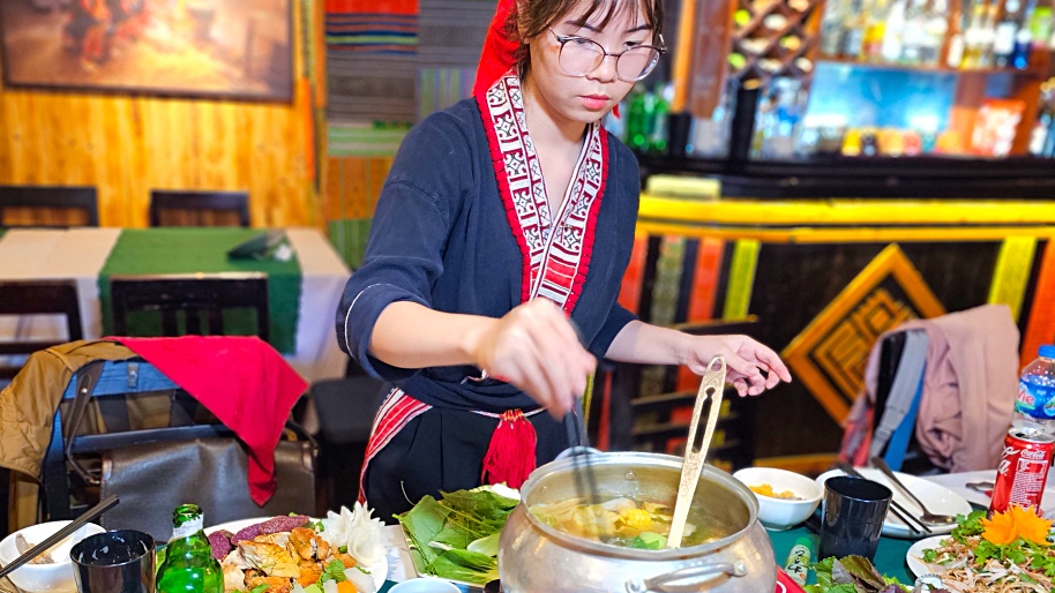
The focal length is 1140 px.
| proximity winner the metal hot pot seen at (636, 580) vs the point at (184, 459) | the metal hot pot seen at (636, 580) |
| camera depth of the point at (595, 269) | 1.64m |
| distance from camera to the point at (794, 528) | 1.61m |
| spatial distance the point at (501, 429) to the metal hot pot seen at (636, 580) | 0.68m |
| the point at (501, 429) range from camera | 1.66m |
